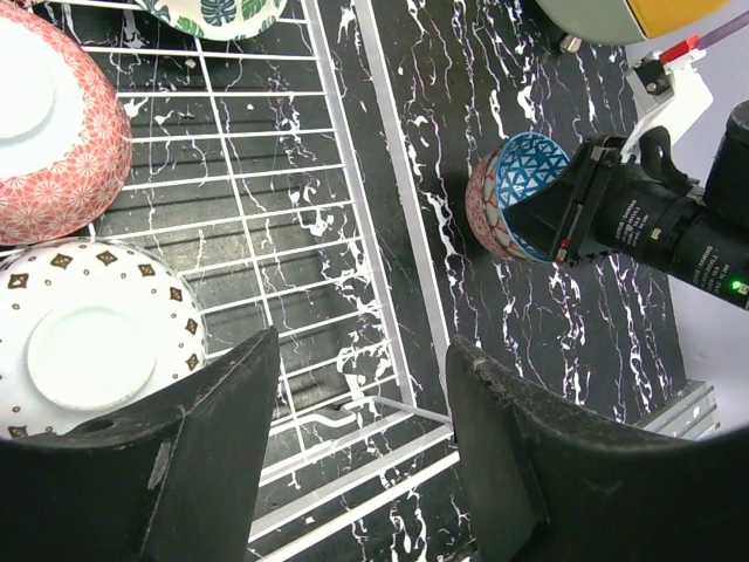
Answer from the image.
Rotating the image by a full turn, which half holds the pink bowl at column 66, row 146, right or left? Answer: Left.
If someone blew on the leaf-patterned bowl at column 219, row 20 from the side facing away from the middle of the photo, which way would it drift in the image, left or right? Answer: Right.
